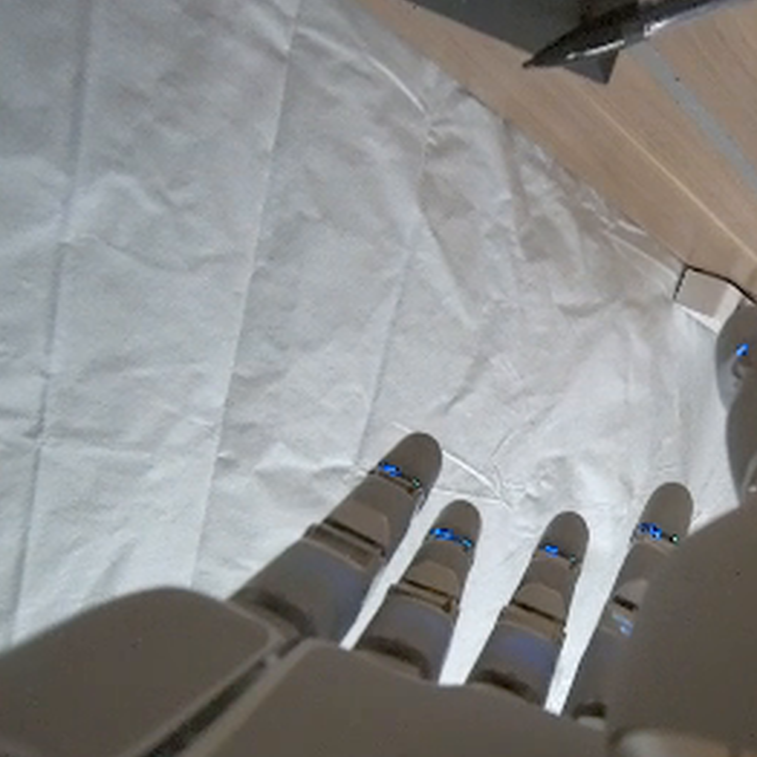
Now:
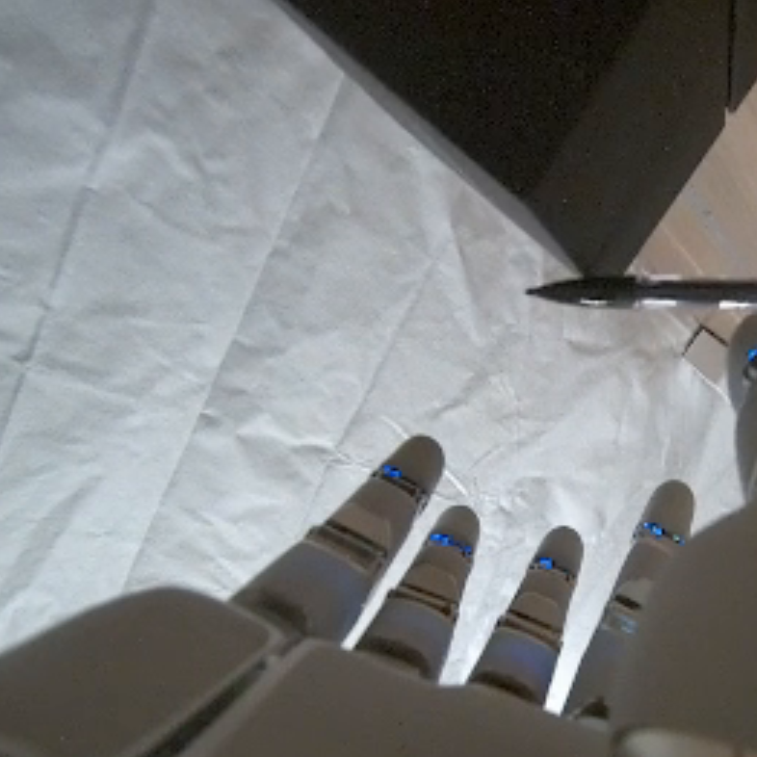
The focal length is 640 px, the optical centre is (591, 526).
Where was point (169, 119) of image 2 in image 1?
[127, 156]
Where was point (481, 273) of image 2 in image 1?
[459, 253]
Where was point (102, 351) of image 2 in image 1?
[109, 409]
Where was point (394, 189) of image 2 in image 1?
[357, 184]
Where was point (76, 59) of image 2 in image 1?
[26, 112]
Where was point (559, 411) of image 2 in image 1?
[564, 382]
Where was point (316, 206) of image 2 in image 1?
[285, 217]
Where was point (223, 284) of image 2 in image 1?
[212, 317]
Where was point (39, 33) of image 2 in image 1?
out of view
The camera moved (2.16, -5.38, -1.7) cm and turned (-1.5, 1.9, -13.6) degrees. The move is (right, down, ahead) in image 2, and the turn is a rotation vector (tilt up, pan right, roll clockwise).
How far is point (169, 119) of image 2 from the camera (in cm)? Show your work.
In image 1: (127, 156)
Lens distortion: small, but non-square pixels can throw off triangulation
Depth ≈ 41.7 cm
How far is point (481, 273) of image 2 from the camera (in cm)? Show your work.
In image 1: (459, 253)
Lens distortion: small, but non-square pixels can throw off triangulation
Depth ≈ 60.0 cm
